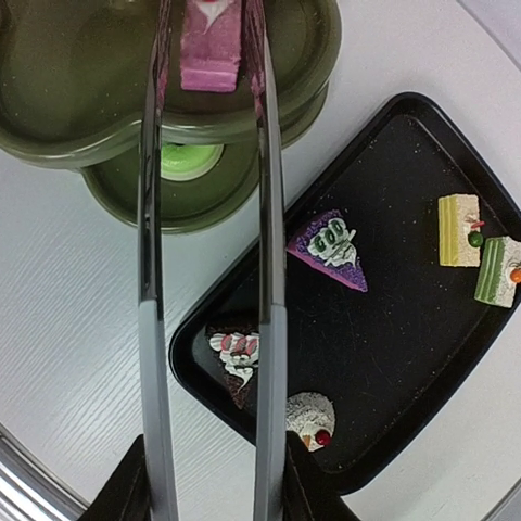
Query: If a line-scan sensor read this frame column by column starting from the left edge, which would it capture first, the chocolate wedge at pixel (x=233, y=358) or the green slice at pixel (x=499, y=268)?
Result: the chocolate wedge
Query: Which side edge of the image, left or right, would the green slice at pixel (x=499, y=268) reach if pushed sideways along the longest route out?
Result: left
